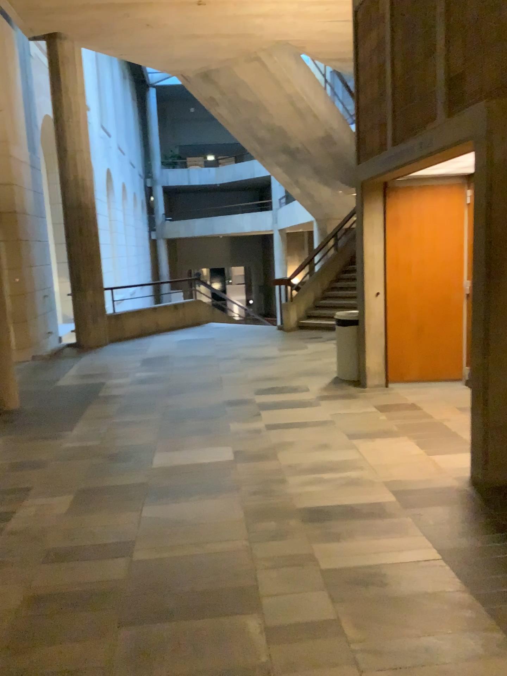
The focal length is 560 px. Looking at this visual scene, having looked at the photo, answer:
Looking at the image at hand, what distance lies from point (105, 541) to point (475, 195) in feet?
9.22

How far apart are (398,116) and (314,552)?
3.77 m

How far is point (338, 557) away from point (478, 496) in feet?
3.58

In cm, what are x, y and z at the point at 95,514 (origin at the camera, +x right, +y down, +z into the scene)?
(-92, 107, 329)

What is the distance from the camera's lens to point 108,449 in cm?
438

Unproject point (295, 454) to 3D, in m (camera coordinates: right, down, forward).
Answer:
(0.32, 0.90, 4.11)

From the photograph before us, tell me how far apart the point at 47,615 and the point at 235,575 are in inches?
32.5

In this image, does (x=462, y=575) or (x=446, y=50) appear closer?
(x=462, y=575)

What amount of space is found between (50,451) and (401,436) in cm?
273

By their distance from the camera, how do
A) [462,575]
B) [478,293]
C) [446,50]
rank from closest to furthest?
[462,575] → [478,293] → [446,50]

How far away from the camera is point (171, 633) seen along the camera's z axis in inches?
89.0

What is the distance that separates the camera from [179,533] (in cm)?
303

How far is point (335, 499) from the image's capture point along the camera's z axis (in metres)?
3.37

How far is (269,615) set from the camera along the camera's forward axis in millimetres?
2348

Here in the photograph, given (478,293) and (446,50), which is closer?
(478,293)

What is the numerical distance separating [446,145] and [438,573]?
8.45 feet

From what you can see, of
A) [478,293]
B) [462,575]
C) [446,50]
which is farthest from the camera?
[446,50]

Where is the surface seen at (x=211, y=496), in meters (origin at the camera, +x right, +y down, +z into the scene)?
(-0.25, 1.02, 3.47)

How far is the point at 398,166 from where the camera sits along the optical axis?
14.8ft

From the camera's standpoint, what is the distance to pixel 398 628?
7.29 ft

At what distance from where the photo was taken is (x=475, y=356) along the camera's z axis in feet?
11.2

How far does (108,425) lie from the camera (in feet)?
16.3
